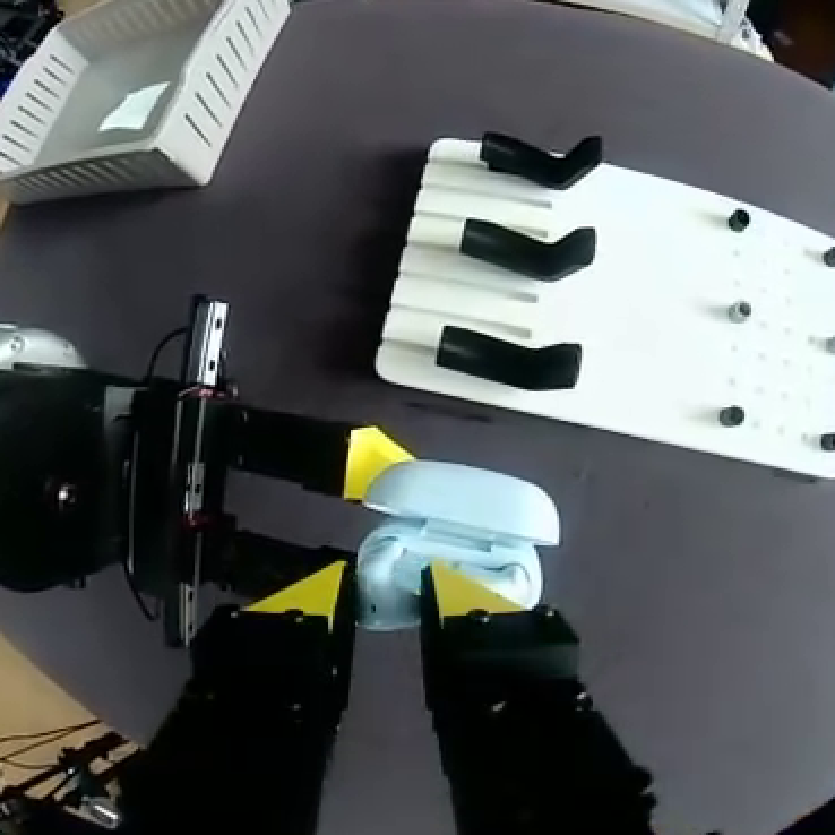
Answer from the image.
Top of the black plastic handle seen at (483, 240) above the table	4.5 centimetres
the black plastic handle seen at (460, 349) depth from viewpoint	22.6 centimetres
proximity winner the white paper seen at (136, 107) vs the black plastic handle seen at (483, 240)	the black plastic handle
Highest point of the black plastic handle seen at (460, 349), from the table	4.6 centimetres
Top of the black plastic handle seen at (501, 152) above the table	4.4 centimetres
